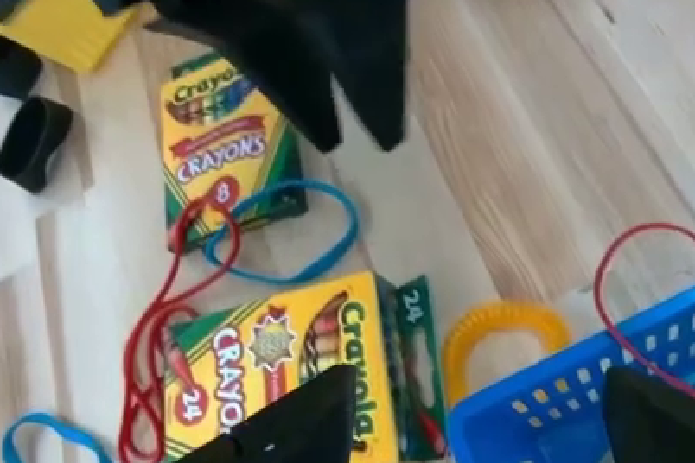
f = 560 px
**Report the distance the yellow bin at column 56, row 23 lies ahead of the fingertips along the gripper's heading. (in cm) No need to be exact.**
25 cm

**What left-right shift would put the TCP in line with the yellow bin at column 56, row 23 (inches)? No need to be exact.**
left: 9 in

